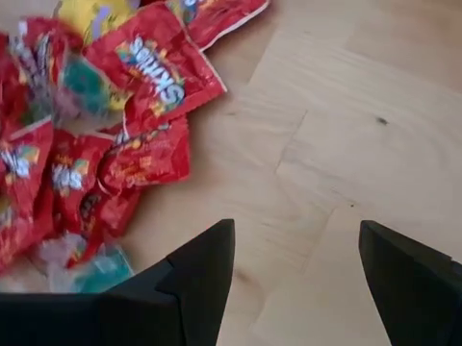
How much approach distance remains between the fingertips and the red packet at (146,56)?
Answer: 0.129 m forward.
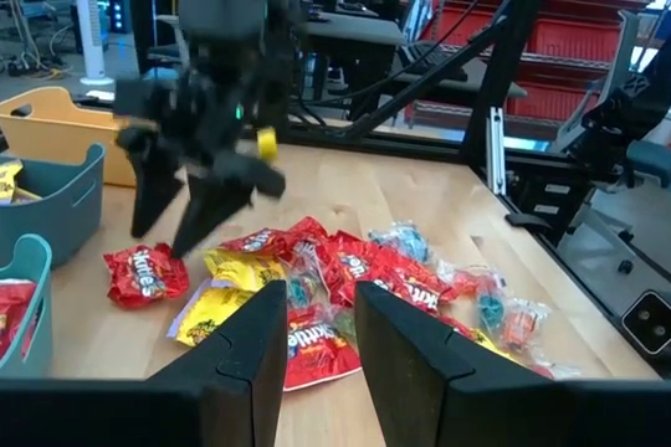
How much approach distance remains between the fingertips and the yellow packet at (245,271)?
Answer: 0.232 m forward.
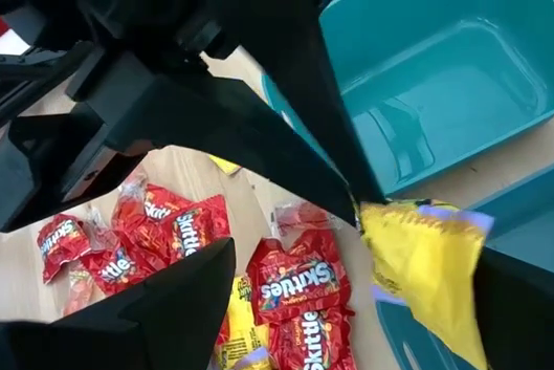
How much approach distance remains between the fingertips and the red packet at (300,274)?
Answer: 0.125 m forward.
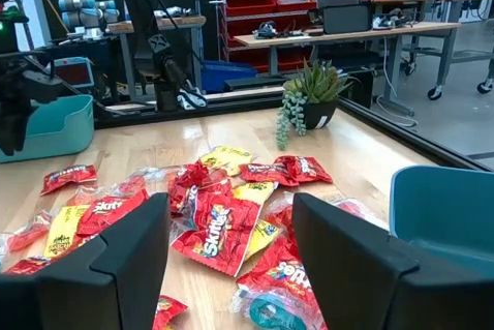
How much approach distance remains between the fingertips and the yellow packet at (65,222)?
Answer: 0.232 m forward.
